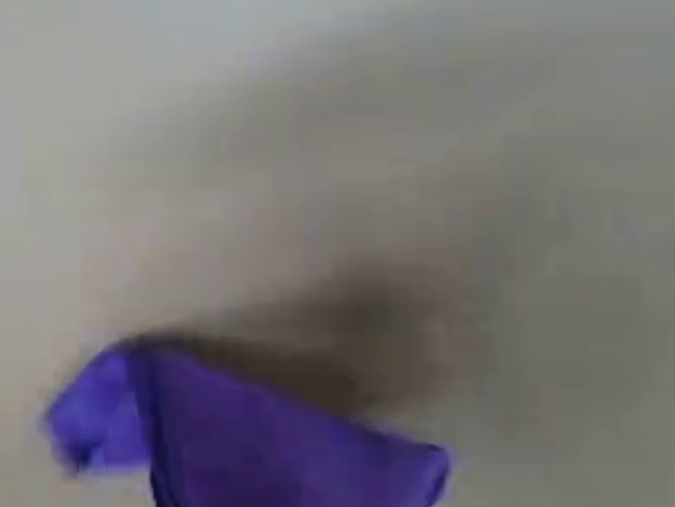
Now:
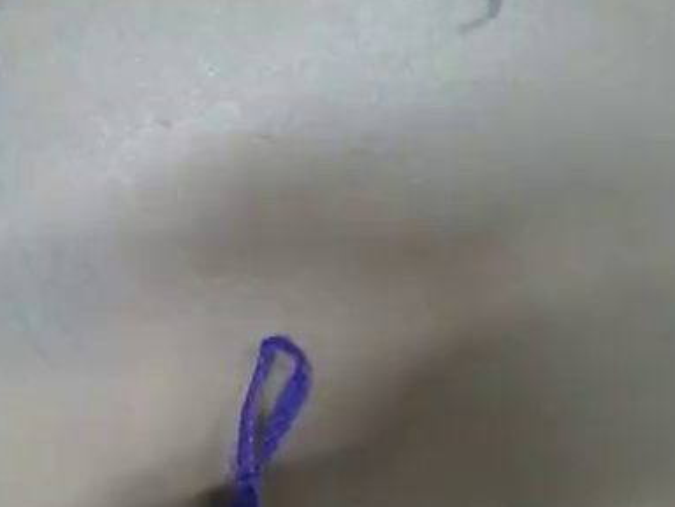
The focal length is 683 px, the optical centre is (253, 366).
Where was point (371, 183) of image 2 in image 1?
out of view
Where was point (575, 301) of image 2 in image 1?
out of view
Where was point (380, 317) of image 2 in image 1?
out of view
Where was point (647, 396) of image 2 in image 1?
out of view
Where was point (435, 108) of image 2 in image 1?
out of view
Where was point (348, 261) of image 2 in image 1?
out of view
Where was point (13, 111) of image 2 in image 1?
out of view
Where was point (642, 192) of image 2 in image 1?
out of view
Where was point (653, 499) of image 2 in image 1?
out of view
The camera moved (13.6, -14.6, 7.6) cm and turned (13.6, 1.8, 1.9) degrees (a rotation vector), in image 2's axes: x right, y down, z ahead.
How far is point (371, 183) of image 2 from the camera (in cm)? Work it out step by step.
Match in image 1: out of view, so can't triangulate
Estimated depth ≈ 15.0 cm
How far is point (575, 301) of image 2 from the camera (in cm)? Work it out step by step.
Match in image 1: out of view, so can't triangulate
Estimated depth ≈ 15.3 cm
